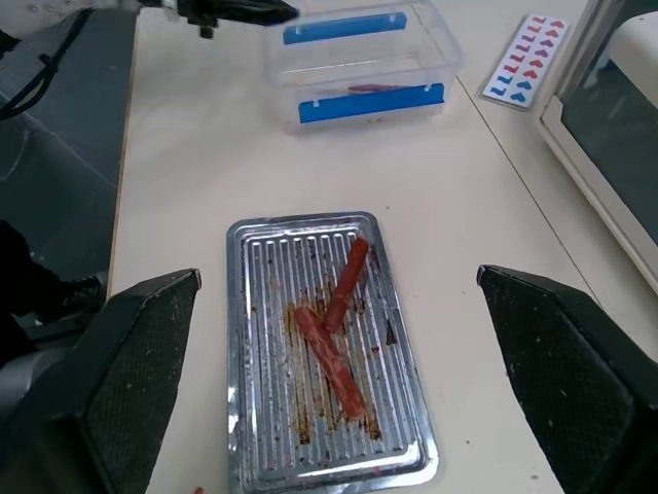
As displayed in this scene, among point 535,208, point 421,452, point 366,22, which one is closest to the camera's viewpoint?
point 421,452

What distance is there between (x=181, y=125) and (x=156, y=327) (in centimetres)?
44.5

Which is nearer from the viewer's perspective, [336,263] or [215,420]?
[215,420]

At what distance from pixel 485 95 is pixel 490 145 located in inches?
3.25

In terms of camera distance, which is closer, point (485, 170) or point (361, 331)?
point (361, 331)

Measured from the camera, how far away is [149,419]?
0.239ft

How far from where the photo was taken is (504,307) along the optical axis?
0.093 m

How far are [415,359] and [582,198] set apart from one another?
0.775ft

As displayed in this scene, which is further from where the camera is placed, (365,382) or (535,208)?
(535,208)

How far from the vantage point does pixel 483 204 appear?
39.1 cm

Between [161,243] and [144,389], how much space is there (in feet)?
1.078

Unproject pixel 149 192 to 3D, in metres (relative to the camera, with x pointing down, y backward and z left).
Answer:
(-0.054, -0.413, 0.178)

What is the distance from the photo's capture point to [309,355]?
0.306 metres

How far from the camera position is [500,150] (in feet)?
1.408

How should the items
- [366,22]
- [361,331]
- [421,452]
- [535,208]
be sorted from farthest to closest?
1. [366,22]
2. [535,208]
3. [361,331]
4. [421,452]

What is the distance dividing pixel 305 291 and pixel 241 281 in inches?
2.14

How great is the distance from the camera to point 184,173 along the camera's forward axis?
1.413 feet

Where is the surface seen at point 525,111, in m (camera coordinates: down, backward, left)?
(-0.153, -0.460, -0.229)

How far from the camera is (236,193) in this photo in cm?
41.2

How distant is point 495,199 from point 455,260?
0.085 meters

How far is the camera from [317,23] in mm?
473

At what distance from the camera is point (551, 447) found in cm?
7.3

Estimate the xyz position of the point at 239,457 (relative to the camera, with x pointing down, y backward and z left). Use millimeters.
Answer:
(139, -266, 56)
